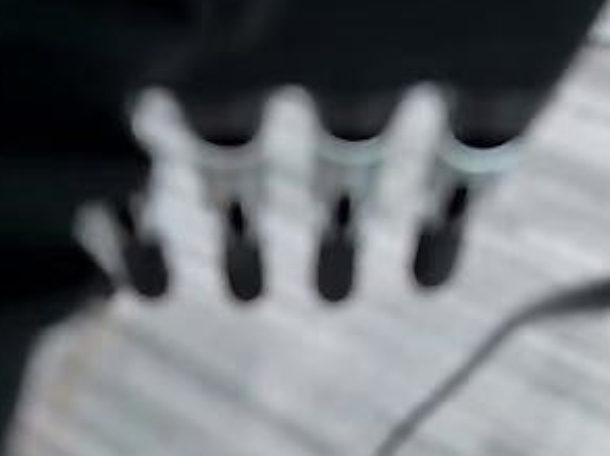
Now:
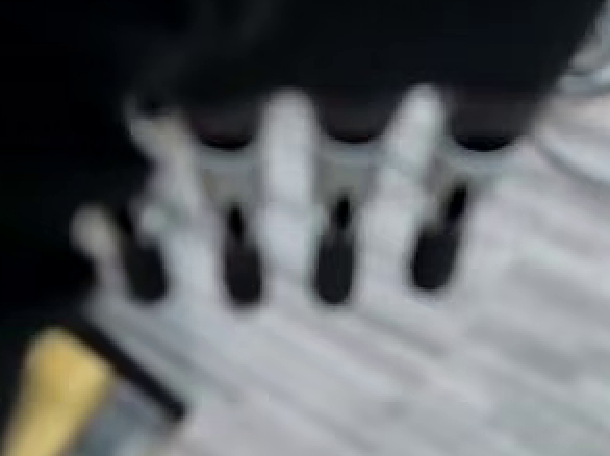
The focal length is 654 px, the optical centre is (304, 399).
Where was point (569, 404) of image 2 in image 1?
[513, 258]
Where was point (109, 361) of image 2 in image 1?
hidden
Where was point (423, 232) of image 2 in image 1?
on the gripper
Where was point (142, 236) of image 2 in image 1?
on the gripper
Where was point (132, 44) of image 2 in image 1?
on the gripper
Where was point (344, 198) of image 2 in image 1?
on the gripper
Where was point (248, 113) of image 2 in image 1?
on the gripper
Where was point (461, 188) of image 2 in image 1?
on the gripper
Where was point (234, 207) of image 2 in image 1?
on the gripper
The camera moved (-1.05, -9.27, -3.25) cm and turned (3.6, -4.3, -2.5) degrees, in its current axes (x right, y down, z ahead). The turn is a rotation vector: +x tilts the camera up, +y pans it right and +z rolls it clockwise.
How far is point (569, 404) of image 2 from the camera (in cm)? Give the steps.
Match in image 1: (513, 258)
Lens distortion: small
Without the rotation = (513, 258) rotated by (-3.6, 4.3, 2.5) degrees = (571, 308)
Disparity in y = 308 − 404 = -96 px
Pixels from centre = 308 − 399 = -91 px
Depth = (focal length × move down − pixels from centre × move ahead) / disparity = (654 × (-9.27) − (-91) × (-3.25)) / (-96) = (-6062.58 − 295.75) / (-96) = -6358.33 / (-96) = 66.2 cm
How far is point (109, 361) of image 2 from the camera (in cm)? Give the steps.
Match in image 1: hidden, so can't triangulate
Depth by eye ≈ 59.0 cm
